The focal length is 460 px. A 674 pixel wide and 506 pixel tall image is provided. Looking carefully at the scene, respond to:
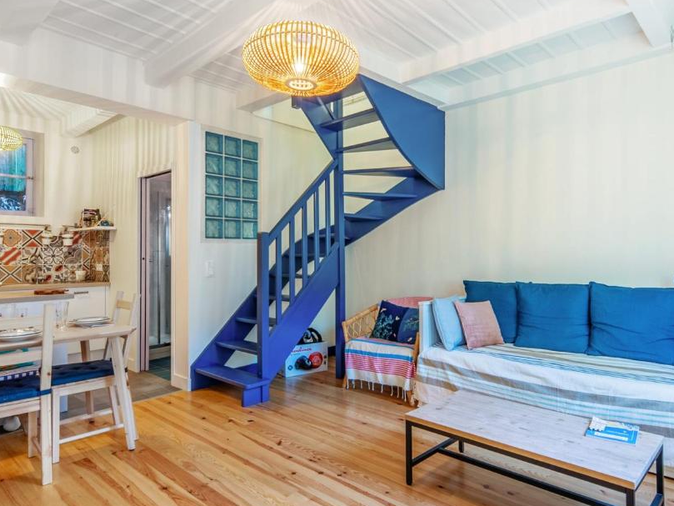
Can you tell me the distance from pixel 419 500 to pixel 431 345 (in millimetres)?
1448

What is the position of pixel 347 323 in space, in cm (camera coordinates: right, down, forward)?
(10, 68, 439)

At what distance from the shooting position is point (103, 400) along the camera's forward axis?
393cm

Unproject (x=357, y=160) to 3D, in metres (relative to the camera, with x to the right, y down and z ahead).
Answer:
(0.24, -1.05, 5.26)

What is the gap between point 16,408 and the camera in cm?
243

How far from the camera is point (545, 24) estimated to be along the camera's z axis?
118 inches

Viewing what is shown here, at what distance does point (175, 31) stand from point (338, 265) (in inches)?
90.0

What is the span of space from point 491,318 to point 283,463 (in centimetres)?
191

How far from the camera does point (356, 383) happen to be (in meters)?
4.28

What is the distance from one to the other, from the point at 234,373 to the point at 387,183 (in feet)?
8.33

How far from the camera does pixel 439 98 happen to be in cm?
418

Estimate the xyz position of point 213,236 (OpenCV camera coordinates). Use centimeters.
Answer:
(-115, -15, 433)

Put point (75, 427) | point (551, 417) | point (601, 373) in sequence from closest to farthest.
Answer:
point (551, 417) < point (601, 373) < point (75, 427)

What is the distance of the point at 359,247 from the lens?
532 cm

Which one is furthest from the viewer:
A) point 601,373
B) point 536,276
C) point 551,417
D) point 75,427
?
point 536,276

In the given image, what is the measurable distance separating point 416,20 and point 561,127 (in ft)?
5.13

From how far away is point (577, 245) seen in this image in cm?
368

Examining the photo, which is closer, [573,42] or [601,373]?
[601,373]

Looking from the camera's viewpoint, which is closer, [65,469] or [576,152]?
[65,469]

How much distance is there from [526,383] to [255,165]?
3212 mm

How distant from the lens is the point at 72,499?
2.29m

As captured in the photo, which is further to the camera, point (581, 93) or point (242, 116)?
point (242, 116)

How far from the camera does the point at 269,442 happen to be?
9.71 ft
